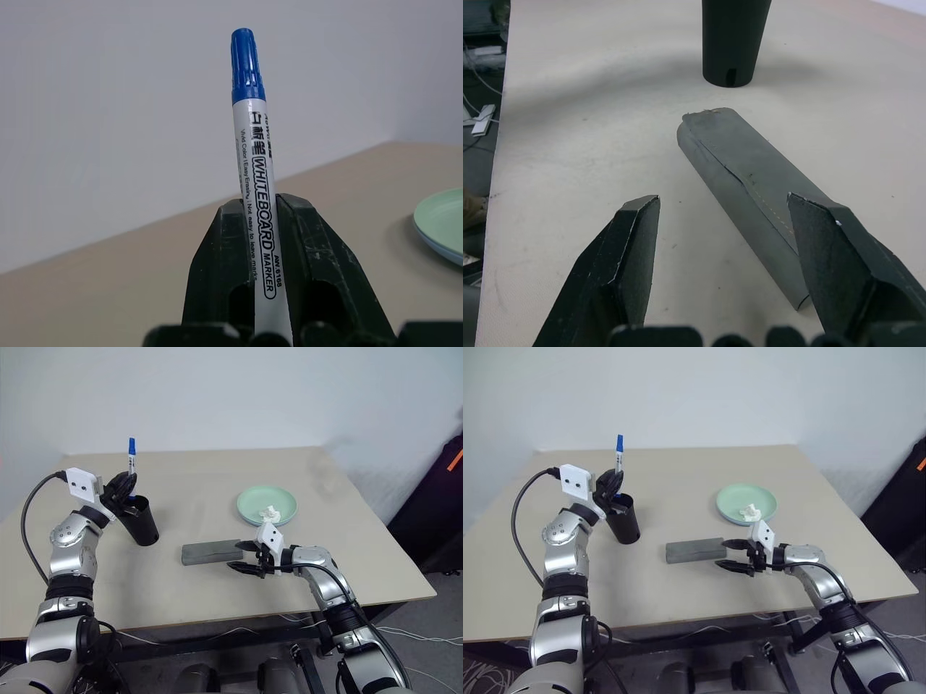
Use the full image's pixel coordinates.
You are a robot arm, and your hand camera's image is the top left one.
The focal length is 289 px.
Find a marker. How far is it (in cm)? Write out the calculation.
Position in the image: (255, 181)
Opposite edges: (241, 189), (273, 185)
Span in pixels = √((273 - 241)² + (189 - 185)²) = 32 px
Actual span ≈ 1.1 cm
Distance from the camera = focal length × actual span / span in pixels = 289 × 1.1 / 32 = 9.9 cm
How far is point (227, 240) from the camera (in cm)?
7.0
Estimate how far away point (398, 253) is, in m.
0.358
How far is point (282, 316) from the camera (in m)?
0.084
